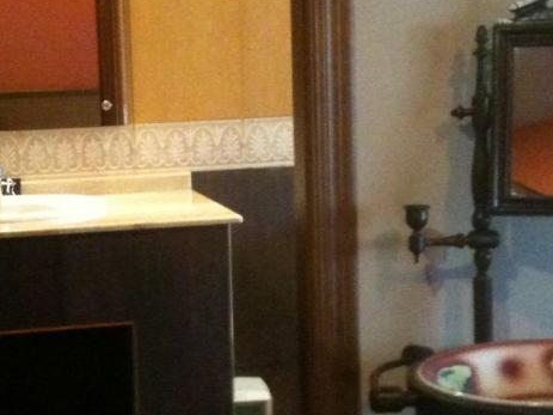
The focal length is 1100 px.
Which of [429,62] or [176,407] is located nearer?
[429,62]

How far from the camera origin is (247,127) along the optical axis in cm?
350

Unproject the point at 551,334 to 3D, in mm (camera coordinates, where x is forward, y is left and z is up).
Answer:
(2209, -532, -247)

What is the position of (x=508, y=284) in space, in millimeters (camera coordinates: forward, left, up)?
(2172, -443, -147)

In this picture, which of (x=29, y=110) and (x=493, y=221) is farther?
(x=29, y=110)

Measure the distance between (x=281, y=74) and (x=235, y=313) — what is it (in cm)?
78

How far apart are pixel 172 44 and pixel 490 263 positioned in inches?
64.1

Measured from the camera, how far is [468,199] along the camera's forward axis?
6.97ft

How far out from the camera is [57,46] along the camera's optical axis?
3.29m

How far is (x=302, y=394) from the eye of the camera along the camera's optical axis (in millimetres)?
2140

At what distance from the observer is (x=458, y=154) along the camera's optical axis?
2.11 m

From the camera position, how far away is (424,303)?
6.97 feet

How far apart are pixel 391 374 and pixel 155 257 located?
0.89 meters

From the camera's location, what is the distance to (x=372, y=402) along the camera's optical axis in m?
1.86

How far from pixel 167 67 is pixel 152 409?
1.11m

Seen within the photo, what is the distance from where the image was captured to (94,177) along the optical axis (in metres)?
3.37

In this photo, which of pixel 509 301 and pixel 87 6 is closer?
pixel 509 301

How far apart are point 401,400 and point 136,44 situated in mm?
1860

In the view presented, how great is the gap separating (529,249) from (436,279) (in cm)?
20

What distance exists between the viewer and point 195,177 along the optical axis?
11.4 feet

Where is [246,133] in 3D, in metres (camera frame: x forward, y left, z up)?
(3.50, 0.10, 0.24)
